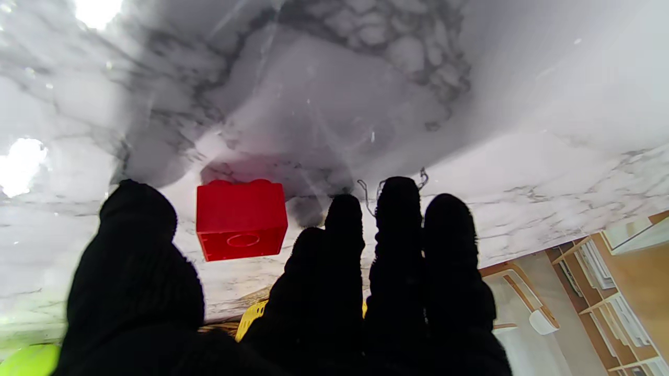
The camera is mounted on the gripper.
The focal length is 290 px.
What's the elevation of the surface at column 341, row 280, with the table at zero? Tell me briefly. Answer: It's 4.3 cm up.
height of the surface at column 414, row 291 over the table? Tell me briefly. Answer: Its height is 5.3 cm.
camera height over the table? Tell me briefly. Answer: It's 6.7 cm up.
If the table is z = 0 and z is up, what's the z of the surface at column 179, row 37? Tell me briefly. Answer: Its height is 0.0 cm.
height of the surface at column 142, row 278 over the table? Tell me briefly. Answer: Its height is 4.4 cm.
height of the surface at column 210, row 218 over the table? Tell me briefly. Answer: Its height is 1.8 cm.
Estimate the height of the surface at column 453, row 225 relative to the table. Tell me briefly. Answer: Its height is 3.4 cm.
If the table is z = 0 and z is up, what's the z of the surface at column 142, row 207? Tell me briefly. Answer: It's 2.2 cm up.
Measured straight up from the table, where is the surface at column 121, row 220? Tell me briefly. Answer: Its height is 2.7 cm.
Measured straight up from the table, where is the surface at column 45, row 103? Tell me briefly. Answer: It's 0.0 cm up.
